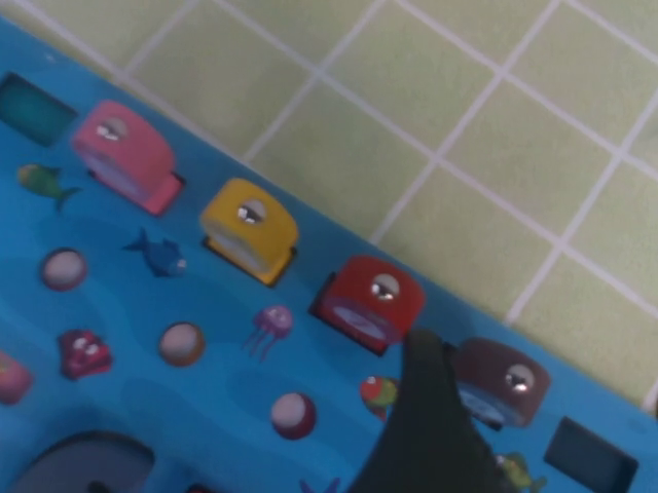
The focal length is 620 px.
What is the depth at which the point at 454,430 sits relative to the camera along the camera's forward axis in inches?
3.01

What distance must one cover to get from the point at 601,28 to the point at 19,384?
0.215m

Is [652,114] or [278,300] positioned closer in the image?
[278,300]

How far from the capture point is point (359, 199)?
7.56 inches

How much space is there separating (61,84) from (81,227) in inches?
1.78

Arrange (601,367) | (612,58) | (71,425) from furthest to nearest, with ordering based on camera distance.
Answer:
(612,58) > (601,367) > (71,425)

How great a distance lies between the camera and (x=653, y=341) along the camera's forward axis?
0.189 m

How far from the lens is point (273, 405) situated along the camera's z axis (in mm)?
168

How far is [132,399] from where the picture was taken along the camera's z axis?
0.541 ft

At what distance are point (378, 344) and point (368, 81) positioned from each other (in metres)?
0.087

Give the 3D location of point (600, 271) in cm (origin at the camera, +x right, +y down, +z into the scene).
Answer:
(8.6, 0.6, 19.3)

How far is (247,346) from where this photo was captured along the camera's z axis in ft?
0.561

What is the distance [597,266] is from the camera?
0.193 m

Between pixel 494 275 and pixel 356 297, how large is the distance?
6.2 centimetres

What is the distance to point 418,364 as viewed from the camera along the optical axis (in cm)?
9.5

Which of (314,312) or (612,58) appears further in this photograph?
(612,58)

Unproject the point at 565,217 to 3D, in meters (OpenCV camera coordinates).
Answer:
(0.077, -0.011, 0.197)

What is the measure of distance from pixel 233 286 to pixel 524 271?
0.290 ft

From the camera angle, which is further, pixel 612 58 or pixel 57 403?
pixel 612 58

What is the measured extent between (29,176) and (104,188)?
2.1 cm

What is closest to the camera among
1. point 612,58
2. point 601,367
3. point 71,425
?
point 71,425

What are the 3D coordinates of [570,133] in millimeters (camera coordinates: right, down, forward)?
(81, -39, 204)

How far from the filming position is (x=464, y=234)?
7.57 inches
